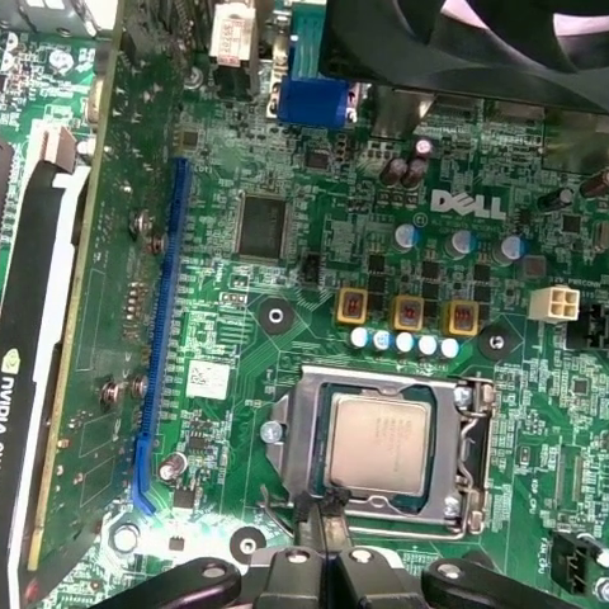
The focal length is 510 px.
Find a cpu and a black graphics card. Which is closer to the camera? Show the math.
Cpu: pixel (381, 439), depth: about 16.0 cm
Black graphics card: pixel (8, 420), depth: about 9.4 cm
Comparison: 9.4 < 16.0
Closer to the camera: black graphics card
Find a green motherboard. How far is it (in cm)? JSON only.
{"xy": [223, 292], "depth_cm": 16.8}
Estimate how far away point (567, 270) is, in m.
0.173
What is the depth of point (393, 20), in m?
0.107
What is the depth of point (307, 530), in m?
0.129
